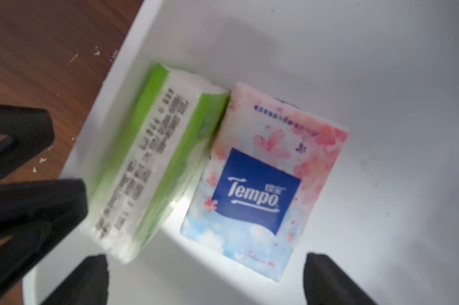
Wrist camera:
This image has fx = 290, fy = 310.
Q1. If you packed items into a bag while scanning the picture left to right, would the green packet seen at 162,145 go in after the pink-and-blue packet seen at 276,148?
A1. no

Q2. Drawing a vertical divider line midway between the pink-and-blue packet seen at 276,148 and the green packet seen at 162,145, which side of it is the pink-and-blue packet seen at 276,148 on, right or left?
A2. right

